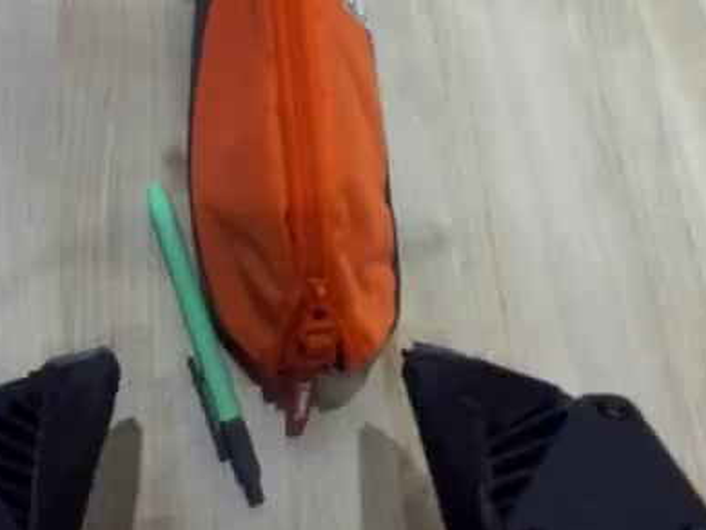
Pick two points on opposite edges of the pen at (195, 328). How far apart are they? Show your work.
Physical size ≈ 14.6 cm
Edges: (149, 185), (253, 506)
Size in pixels = sqrt((253 - 149)^2 + (506 - 185)^2) = 337 px
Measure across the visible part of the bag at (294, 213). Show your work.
Physical size ≈ 7.6 cm
Edges: (193, 223), (388, 204)
Size in pixels = sqrt((388 - 193)^2 + (223 - 204)^2) = 196 px
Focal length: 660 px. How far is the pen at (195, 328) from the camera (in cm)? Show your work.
Distance = focal length * physical size / size in pixels = 660 * 14.6 / 337 = 28.6 cm
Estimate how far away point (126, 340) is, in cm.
28.0
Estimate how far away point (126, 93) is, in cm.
31.9
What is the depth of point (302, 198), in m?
0.216
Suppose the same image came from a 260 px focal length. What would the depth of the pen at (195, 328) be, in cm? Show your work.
Distance = focal length * physical size / size in pixels = 260 * 14.6 / 337 = 11.3 cm
